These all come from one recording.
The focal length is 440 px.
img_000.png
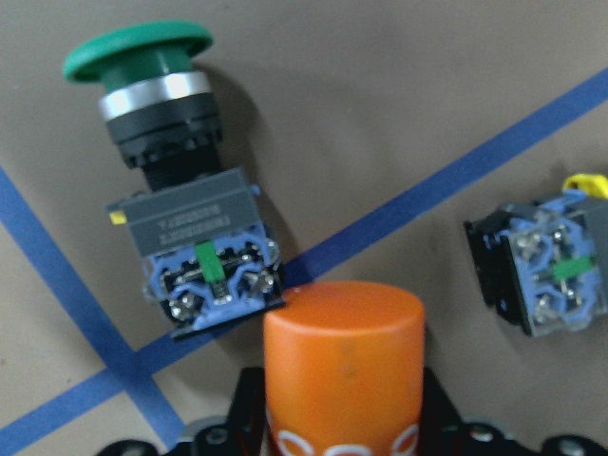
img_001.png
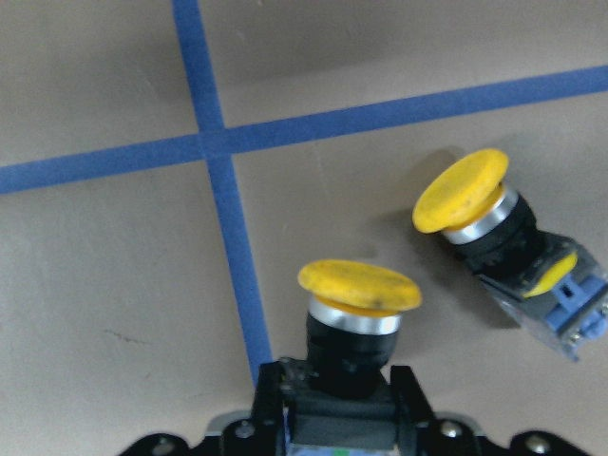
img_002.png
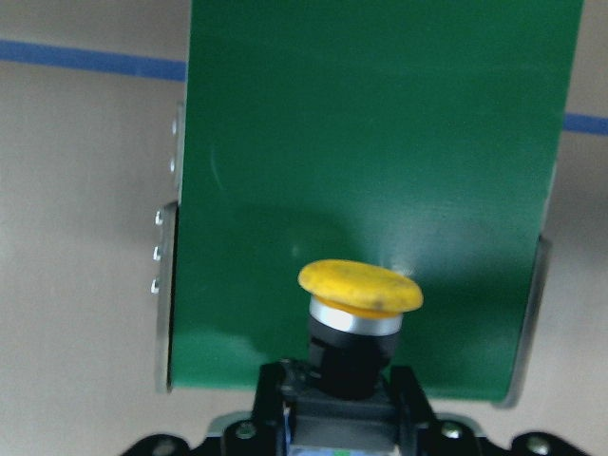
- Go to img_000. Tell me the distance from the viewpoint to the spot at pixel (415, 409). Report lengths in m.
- 0.126 m
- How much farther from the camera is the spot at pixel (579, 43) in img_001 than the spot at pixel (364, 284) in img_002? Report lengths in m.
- 0.035 m
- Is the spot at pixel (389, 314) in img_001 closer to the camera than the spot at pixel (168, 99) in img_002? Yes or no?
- yes
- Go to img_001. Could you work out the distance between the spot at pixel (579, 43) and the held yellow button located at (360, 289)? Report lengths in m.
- 0.139 m
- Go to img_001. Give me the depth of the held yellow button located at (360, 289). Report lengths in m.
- 0.139 m
